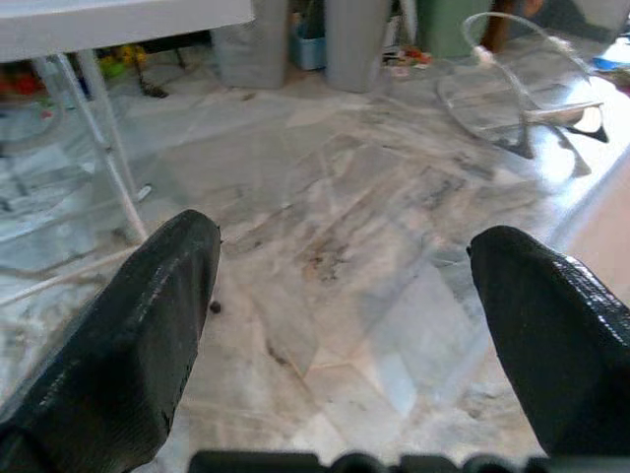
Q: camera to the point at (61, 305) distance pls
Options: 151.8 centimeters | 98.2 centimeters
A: 98.2 centimeters
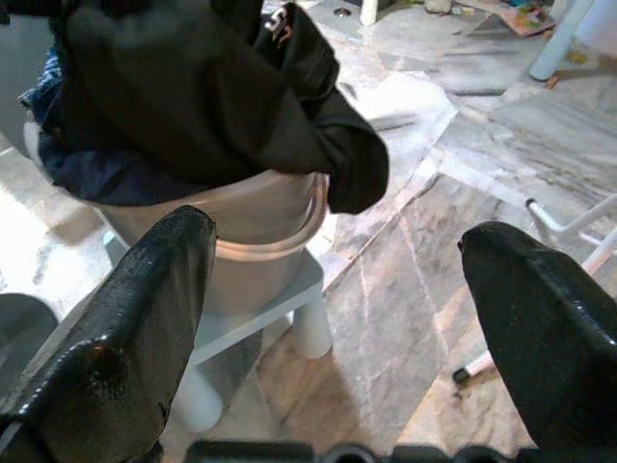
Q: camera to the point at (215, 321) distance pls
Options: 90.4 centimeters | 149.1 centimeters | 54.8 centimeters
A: 54.8 centimeters
